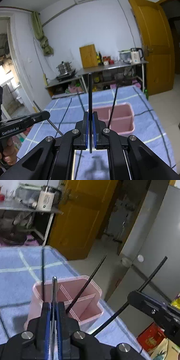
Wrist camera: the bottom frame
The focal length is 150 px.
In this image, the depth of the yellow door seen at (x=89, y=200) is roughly 1.67 meters.
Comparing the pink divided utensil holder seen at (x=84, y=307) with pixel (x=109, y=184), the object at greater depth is pixel (x=109, y=184).
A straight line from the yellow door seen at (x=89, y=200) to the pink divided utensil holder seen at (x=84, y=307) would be 1.62 meters long.
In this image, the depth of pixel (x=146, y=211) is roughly 2.66 meters.
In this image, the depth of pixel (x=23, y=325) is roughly 0.32 meters.
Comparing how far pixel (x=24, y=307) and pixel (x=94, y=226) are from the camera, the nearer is pixel (x=24, y=307).
